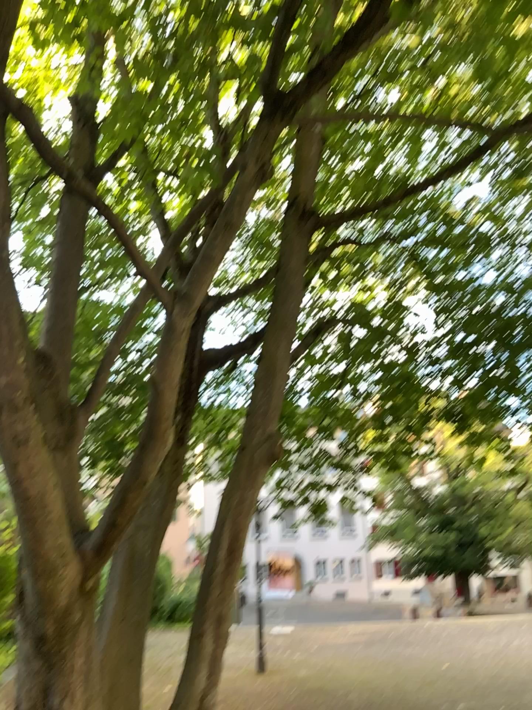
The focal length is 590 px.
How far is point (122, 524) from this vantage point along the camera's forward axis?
3092mm

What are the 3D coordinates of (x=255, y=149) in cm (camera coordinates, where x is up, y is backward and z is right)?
(91, -272, -5)

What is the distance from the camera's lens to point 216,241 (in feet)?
9.10

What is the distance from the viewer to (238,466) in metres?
3.78

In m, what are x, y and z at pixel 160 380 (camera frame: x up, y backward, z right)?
(-0.16, -2.84, -0.50)

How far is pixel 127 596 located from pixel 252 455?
111 cm

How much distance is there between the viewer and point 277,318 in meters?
3.98

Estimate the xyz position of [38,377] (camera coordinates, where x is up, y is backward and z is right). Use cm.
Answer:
(-14, -271, -104)

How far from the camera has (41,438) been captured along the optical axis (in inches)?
106

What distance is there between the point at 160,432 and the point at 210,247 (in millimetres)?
923

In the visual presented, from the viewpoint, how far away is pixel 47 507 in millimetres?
2848

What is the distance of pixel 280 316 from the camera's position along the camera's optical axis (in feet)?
13.1

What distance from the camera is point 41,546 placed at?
9.73 feet

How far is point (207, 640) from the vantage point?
3.61 meters

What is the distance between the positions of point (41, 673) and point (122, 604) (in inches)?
20.9
